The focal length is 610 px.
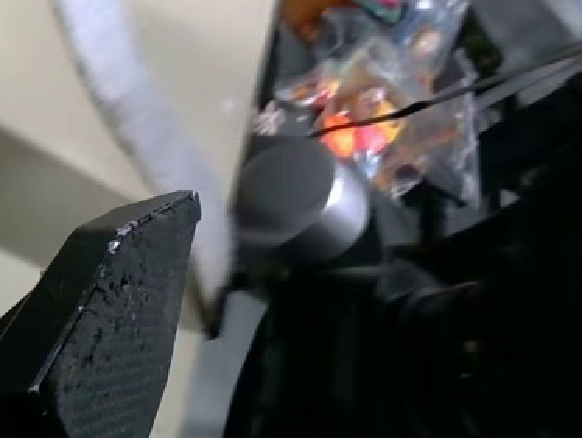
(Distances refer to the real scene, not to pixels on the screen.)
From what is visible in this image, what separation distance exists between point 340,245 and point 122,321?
28.7 cm

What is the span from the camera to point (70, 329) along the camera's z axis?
0.07 meters

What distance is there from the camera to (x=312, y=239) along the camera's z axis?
13.77 inches

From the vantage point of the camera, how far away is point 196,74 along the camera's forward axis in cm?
19.4

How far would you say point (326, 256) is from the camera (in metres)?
0.36

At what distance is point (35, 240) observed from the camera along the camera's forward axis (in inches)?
5.48

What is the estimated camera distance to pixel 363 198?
1.212 ft

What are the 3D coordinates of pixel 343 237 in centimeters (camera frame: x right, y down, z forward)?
(3.1, 1.1, 35.8)

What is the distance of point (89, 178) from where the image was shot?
152 millimetres

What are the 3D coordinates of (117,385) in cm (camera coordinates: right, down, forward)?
(-2.0, 2.0, 7.7)

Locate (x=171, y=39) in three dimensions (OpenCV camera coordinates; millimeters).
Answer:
(-37, -56, 192)

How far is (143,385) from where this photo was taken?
0.284 ft

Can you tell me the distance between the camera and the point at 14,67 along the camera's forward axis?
0.15 m
